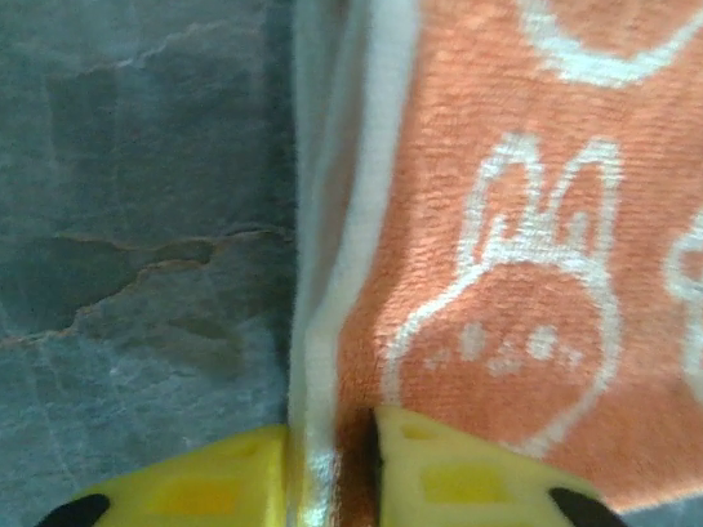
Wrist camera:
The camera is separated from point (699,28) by 9.9 centimetres.
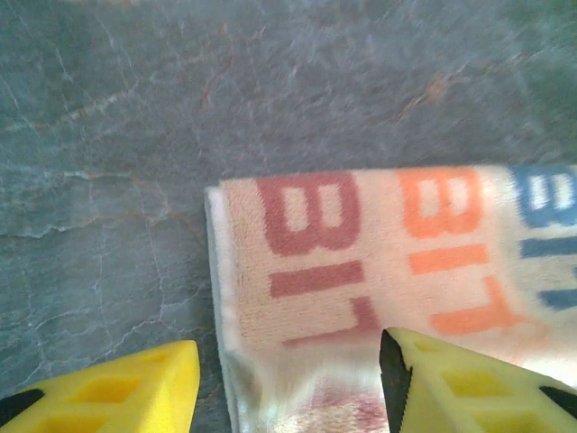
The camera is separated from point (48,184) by 13.6 centimetres.
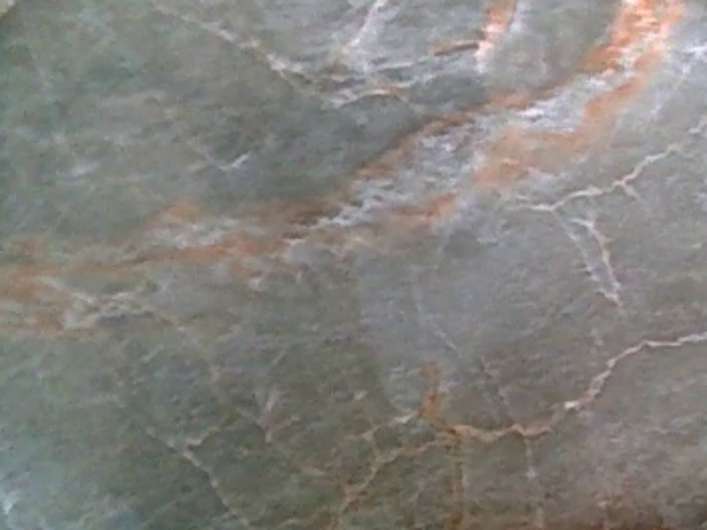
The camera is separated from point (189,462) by 9.0 centimetres.
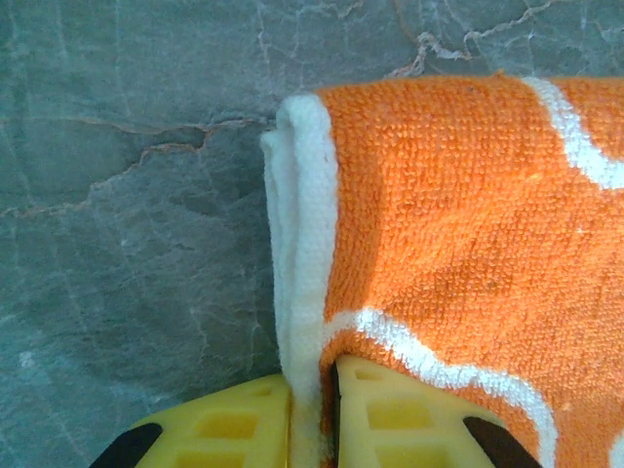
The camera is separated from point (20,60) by 6.9 centimetres.
